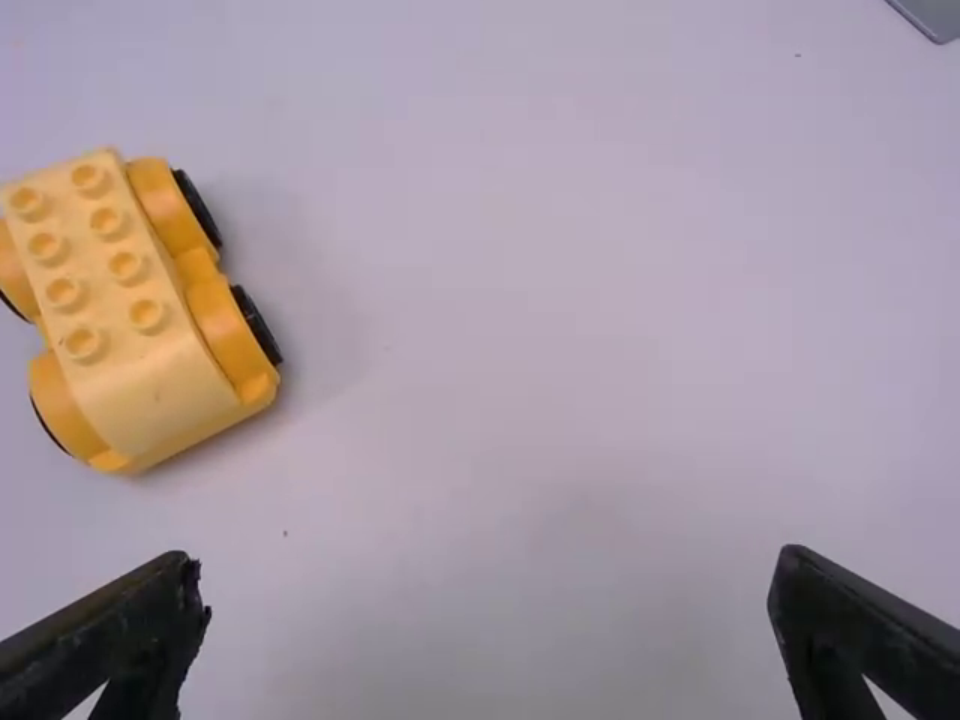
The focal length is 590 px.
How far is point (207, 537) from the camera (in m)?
0.167
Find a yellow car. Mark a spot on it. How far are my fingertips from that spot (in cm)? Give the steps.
Where the fingertips would meet: at (486, 582), depth ~ 9.5 cm
Yellow car: at (128, 308), depth ~ 14.6 cm
Forward = object depth - fingertip depth = 14.6 - 9.5 = 5.1 cm
Right of the fingertips ~ -8.9 cm
Down from the fingertips ~ -5.0 cm
Total distance = sqrt(forward**2 + right**2 + down**2) = sqrt(5.1**2 + (-8.9)**2 + (-5.0)**2) = 11.4 cm
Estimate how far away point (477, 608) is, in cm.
16.3
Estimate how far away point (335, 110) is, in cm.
22.5
